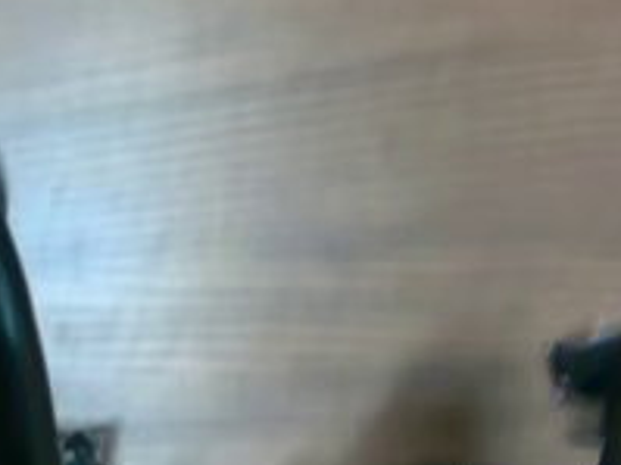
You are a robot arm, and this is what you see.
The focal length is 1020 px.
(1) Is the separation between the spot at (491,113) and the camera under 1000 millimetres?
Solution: yes
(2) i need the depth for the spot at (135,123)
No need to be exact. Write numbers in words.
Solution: five hundred twelve millimetres
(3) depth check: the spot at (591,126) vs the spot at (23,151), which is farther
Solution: the spot at (591,126)
